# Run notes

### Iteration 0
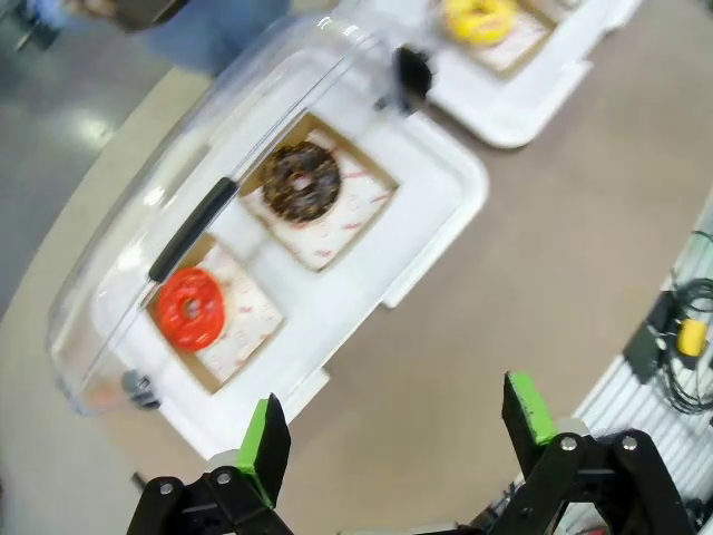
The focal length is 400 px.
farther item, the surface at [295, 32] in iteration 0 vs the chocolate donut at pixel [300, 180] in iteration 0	the chocolate donut at pixel [300, 180] in iteration 0

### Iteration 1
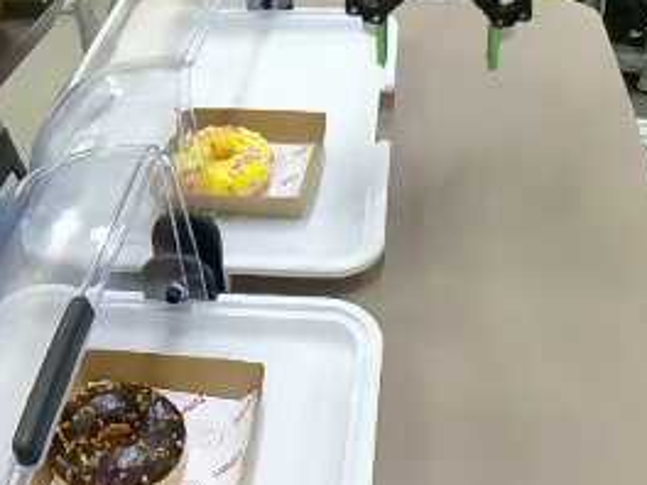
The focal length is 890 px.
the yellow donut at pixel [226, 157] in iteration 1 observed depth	0.803 metres

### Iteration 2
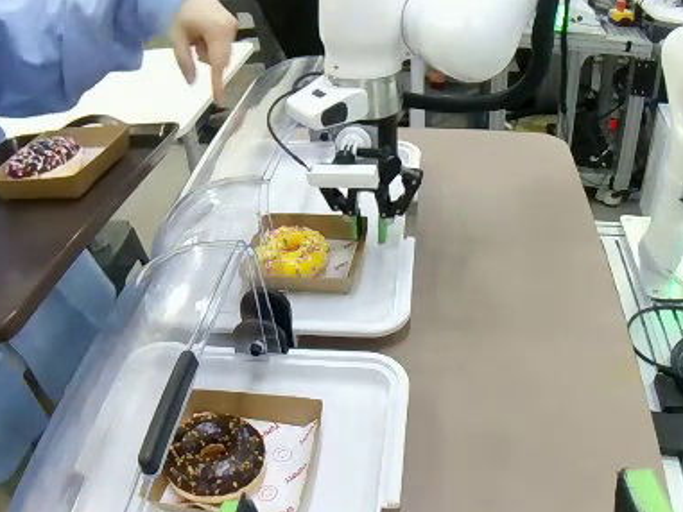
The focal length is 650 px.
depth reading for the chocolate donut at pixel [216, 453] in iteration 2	0.559 metres
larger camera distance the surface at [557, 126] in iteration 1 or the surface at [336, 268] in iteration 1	the surface at [557, 126] in iteration 1
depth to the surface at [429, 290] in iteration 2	0.778 metres
